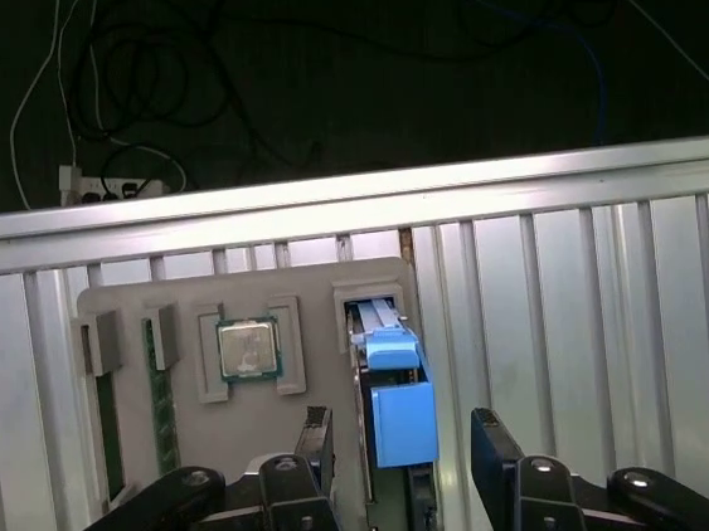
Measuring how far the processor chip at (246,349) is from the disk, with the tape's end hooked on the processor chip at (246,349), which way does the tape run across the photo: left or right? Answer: right
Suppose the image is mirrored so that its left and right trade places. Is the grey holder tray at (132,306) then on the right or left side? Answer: right
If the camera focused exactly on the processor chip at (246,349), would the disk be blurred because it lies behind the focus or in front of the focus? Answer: in front of the focus
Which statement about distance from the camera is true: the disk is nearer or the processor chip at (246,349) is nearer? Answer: the disk is nearer
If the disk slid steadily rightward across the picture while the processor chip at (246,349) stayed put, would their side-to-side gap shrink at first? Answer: no
